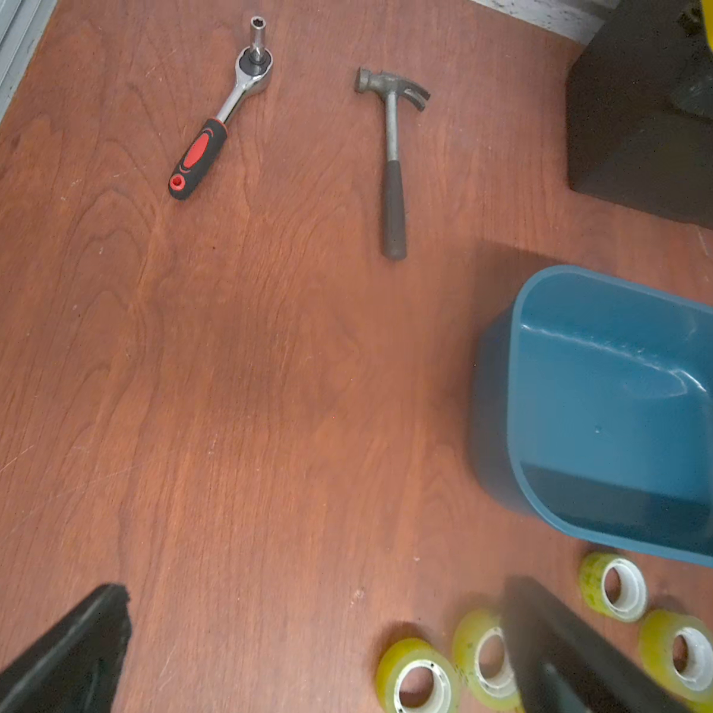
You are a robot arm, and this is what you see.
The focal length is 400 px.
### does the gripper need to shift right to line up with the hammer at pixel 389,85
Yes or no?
Yes

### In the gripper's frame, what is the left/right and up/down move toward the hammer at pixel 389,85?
Right: 6.2 cm and up: 13.6 cm

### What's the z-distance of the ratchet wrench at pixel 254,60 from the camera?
About 33.3 cm

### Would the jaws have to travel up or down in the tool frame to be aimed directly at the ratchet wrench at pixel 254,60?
Up

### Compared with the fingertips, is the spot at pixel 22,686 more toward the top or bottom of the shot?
Bottom

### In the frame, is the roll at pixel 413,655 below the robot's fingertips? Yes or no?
Yes

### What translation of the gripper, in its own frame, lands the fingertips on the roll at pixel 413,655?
Right: 5.8 cm, down: 17.3 cm and forward: 8.3 cm

